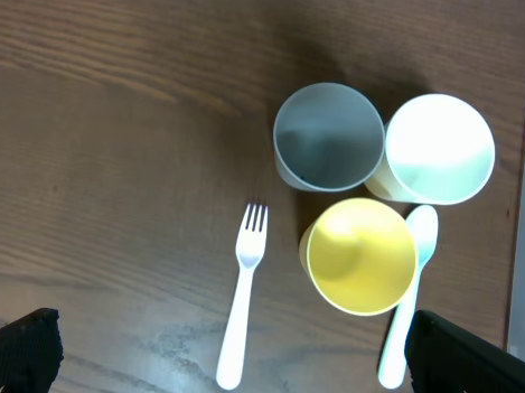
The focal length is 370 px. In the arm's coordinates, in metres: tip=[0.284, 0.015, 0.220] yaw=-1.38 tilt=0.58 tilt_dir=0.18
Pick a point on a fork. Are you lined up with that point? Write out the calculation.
Fork: at (252, 233)
Going straight down, the gripper lands at: (226, 269)
Offset right in the image ≈ 0.023 m
Offset up in the image ≈ 0.032 m
Image right, in the arm's axes = (cos(yaw), sin(yaw)) = (cos(-1.38), sin(-1.38)) = (0.190, -0.982)
Image up, in the arm's axes = (-sin(yaw), cos(yaw)) = (0.982, 0.190)
Move = offset right × image right + offset up × image up = 0.023 × (0.190, -0.982) + 0.032 × (0.982, 0.190) = (0.036, -0.017) m
Goal = tip + move = (0.284, 0.015) + (0.036, -0.017) = (0.320, -0.002) m
Length of the move = √(0.036² + (-0.017)²) = 0.040 m
Lined up (within 0.02 m)? 0.040 ≥ 0.02, so no
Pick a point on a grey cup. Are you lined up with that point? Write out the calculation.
Grey cup: at (329, 132)
Going straight down, the gripper lands at: (226, 269)
Offset right in the image ≈ 0.088 m
Offset up in the image ≈ 0.119 m
Image right, in the arm's axes = (cos(yaw), sin(yaw)) = (cos(-1.38), sin(-1.38)) = (0.190, -0.982)
Image up, in the arm's axes = (-sin(yaw), cos(yaw)) = (0.982, 0.190)
Move = offset right × image right + offset up × image up = 0.088 × (0.190, -0.982) + 0.119 × (0.982, 0.190) = (0.134, -0.064) m
Goal = tip + move = (0.284, 0.015) + (0.134, -0.064) = (0.418, -0.049) m
Length of the move = √(0.134² + (-0.064)²) = 0.148 m
Lined up (within 0.02 m)? 0.148 ≥ 0.02, so no
